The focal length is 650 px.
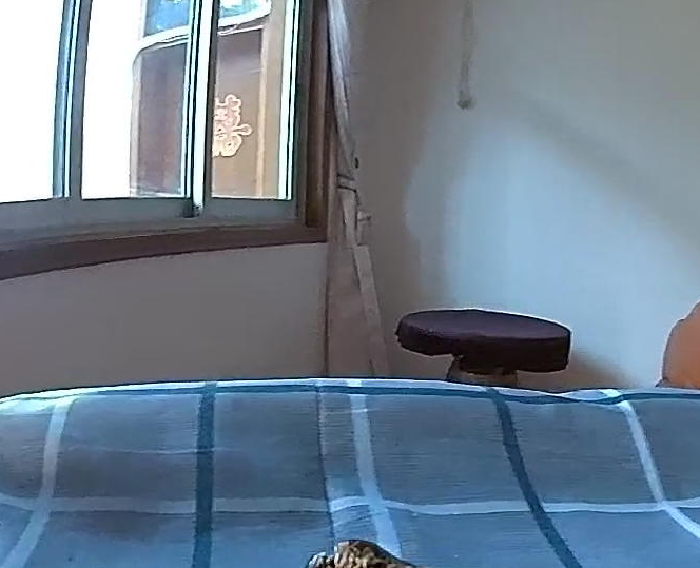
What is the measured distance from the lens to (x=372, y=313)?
258.4 centimetres

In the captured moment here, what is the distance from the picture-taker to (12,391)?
3.976 ft

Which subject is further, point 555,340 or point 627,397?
point 555,340

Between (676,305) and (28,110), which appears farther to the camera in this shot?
(676,305)

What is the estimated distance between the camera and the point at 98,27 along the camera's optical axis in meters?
1.521

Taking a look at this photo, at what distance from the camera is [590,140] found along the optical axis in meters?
2.441

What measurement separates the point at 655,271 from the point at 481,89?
101.3 centimetres

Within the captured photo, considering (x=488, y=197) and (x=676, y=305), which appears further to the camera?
(x=488, y=197)

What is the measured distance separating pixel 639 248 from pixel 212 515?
7.884 feet

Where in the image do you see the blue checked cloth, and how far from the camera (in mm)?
(264,468), 390 mm

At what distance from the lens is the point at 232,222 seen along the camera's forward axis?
2.014 meters

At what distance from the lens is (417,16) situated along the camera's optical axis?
8.718ft

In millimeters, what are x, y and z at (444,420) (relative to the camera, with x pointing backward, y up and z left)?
(-436, -93, -65)

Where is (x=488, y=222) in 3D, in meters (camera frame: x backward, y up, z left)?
(-2.635, 0.265, -0.561)

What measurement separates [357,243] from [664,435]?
84.02 inches

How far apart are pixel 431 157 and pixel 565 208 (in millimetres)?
588

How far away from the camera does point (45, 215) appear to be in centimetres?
137.2

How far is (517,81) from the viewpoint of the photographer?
253.5 centimetres
